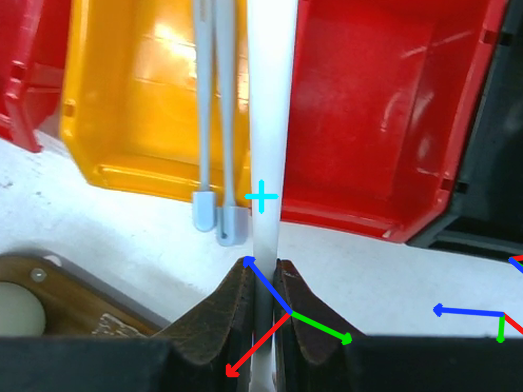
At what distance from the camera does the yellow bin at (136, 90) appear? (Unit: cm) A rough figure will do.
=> Roughly 32 cm from the viewpoint.
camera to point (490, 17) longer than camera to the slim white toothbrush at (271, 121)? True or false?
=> true
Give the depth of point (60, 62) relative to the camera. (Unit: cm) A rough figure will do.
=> About 27 cm from the camera.
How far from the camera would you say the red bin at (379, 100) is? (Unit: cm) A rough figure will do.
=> It's roughly 32 cm from the lens.
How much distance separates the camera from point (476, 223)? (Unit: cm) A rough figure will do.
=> Roughly 34 cm.
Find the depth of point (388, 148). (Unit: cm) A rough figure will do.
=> Its depth is about 33 cm.
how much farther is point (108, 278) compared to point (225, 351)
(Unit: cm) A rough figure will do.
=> Just about 29 cm.
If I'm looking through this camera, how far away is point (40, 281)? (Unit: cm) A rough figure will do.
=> 33 cm.
